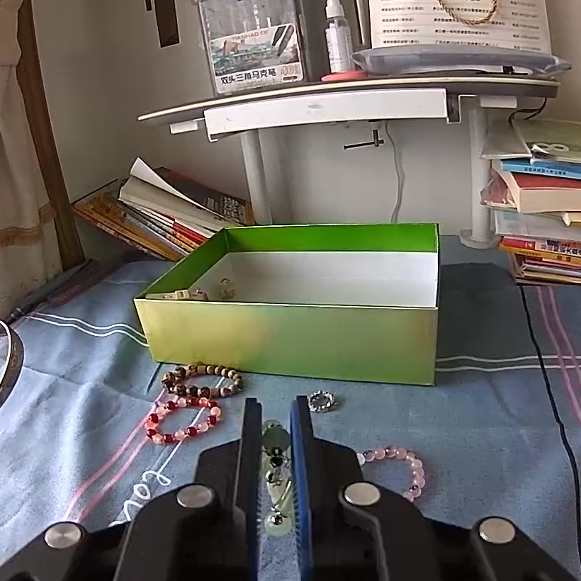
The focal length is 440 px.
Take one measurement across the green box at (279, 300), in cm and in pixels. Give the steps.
Real size: about 31.5 cm
Opposite edges: (137, 297), (436, 304)
Apparent size = sqrt((436 - 137)^2 + (304 - 297)^2) = 299 px
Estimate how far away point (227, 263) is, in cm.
56.6
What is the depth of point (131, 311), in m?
0.544
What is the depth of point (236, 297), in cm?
53.9
